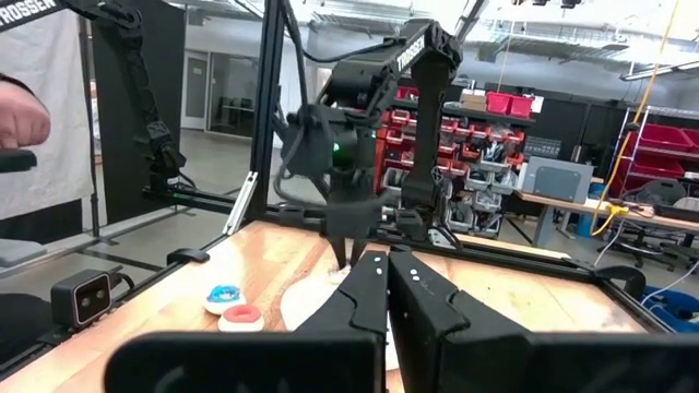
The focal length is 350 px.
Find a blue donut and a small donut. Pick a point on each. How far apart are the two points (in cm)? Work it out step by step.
Blue donut: pixel (224, 294), depth ~ 44.6 cm
Small donut: pixel (241, 318), depth ~ 39.7 cm
Offset in the image plane ~ 4.0 cm
Depth offset = 44.6 - 39.7 = 4.9 cm
Total distance = sqrt(offset in the image plane**2 + depth offset**2) = sqrt(4.0**2 + 4.9**2) = 6.3 cm
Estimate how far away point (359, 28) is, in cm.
449.5
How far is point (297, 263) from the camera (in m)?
0.602
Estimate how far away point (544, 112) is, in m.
3.704
